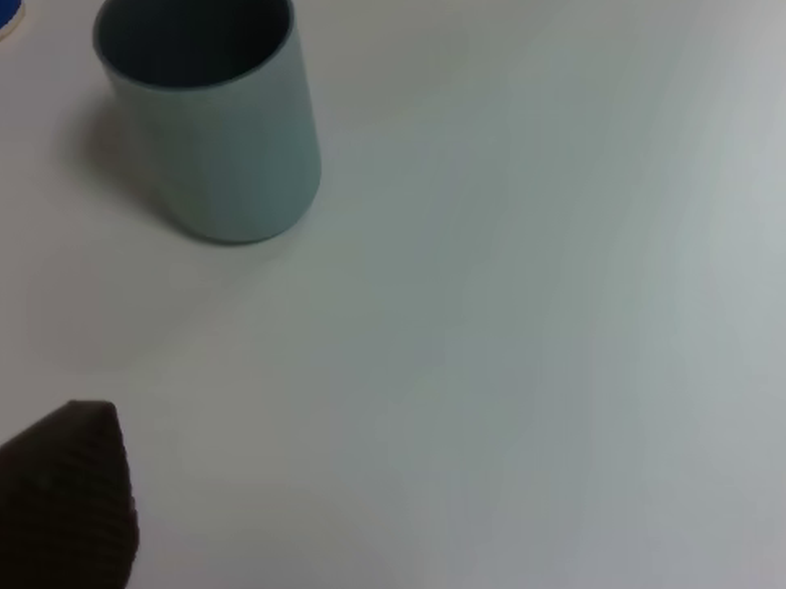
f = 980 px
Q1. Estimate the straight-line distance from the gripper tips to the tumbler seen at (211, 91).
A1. approximately 9.0 inches

